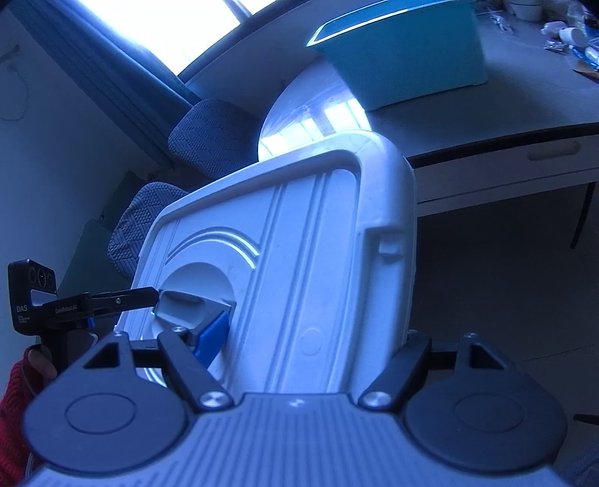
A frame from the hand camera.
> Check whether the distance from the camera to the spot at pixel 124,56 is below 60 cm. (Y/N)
N
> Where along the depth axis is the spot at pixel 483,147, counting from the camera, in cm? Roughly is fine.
29 cm
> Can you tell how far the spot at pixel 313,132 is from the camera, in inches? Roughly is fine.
21 in
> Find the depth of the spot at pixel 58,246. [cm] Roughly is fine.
112 cm
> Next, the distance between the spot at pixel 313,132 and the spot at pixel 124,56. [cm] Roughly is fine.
103 cm
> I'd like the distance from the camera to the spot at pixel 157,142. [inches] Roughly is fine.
44 in
